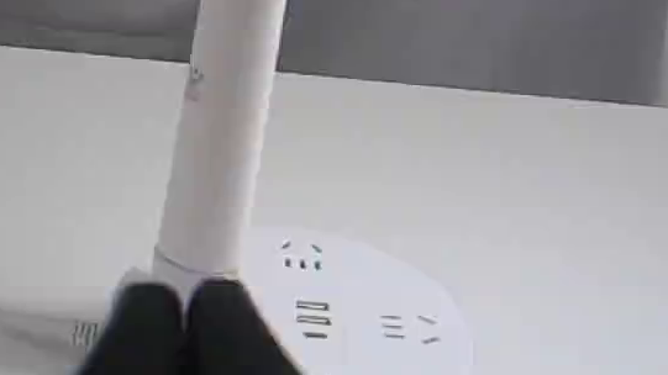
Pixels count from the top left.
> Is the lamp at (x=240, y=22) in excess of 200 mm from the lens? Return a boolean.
true
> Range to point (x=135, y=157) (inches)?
Maybe 25.0 in.
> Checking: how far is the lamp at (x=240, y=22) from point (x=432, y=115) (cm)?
Straight line: 36.1 cm.
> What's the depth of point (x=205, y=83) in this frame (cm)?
The depth is 39.8 cm.
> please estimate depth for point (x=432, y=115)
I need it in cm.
Estimated at 73.5 cm.
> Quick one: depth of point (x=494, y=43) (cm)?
About 134.4 cm.
